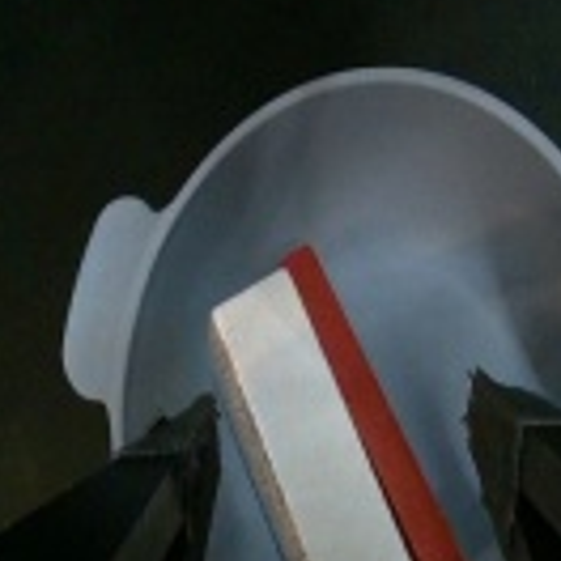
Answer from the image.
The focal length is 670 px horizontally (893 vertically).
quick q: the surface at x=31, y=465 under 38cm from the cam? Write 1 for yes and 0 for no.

1

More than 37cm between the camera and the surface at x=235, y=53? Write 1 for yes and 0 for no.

0

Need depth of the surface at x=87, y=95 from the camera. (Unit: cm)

24

